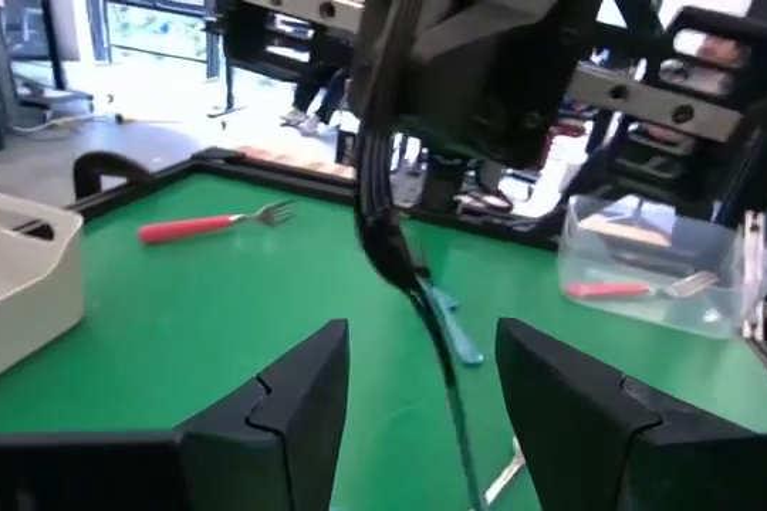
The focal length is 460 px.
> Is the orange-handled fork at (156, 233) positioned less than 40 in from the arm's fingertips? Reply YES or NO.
YES
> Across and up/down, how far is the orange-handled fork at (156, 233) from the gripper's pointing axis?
left: 9.6 in, then down: 3.2 in
